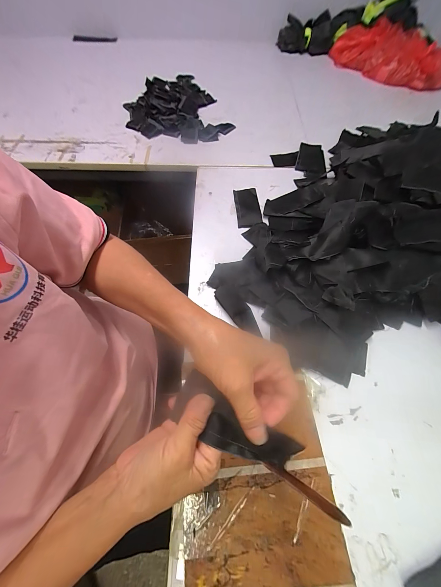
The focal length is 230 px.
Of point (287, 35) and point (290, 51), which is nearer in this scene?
point (287, 35)

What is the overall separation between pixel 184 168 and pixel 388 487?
0.74 metres

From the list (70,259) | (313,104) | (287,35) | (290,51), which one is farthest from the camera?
(290,51)

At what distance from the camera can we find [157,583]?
0.76m

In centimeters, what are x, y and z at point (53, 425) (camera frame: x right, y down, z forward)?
(-14.1, 11.2, 19.3)

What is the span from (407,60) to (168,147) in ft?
2.80

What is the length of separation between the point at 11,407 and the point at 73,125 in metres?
0.93

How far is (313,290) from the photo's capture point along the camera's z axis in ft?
1.27

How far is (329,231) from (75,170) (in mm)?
683

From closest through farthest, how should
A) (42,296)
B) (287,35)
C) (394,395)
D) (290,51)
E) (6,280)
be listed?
(6,280) → (42,296) → (394,395) → (287,35) → (290,51)

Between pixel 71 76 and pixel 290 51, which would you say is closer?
pixel 71 76

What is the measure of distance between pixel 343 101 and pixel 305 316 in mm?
883

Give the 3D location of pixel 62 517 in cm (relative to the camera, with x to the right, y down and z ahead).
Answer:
(-13.1, 18.5, 18.9)

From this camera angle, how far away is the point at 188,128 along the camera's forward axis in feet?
2.24

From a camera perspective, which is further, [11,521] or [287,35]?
[287,35]

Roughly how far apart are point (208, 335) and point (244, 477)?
0.22 meters

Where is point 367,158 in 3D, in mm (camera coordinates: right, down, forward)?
(348, -320, 540)

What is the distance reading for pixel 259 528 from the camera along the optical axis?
25.9 centimetres

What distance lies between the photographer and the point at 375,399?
0.33 metres

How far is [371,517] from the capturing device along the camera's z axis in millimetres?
272

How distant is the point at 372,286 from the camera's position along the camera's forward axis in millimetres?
386

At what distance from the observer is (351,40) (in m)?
0.88

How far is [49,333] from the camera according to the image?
7.34 inches
